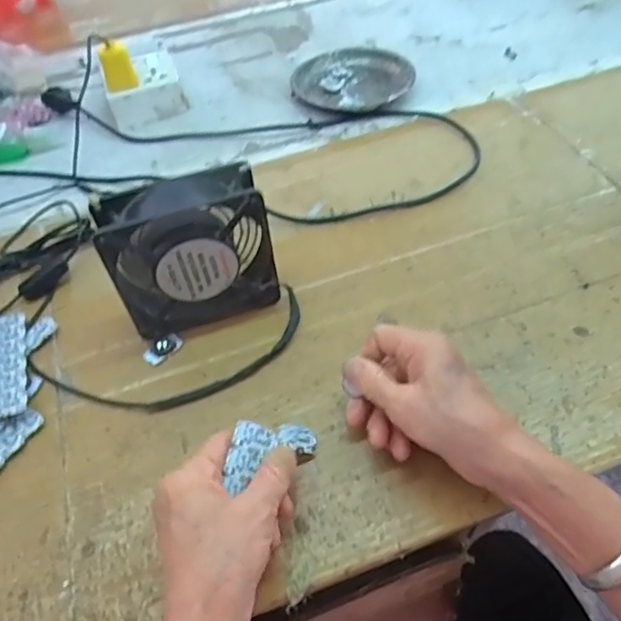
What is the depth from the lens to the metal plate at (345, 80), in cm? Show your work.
Edges: (290, 79), (415, 78)
Actual size parallel to the image plane ≈ 15.1 cm
Size in the image = sqrt((415 - 290)^2 + (79 - 78)^2) = 125 px
Focal length ≈ 570 px
Depth = focal length * actual size / size in the image = 570 * 15.1 / 125 = 68.9 cm
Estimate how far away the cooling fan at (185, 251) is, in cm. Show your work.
Edges: (105, 267), (267, 219)
Actual size parallel to the image plane ≈ 13.0 cm
Size in the image = sqrt((267 - 105)^2 + (267 - 219)^2) = 169 px
Depth = focal length * actual size / size in the image = 570 * 13.0 / 169 = 43.8 cm
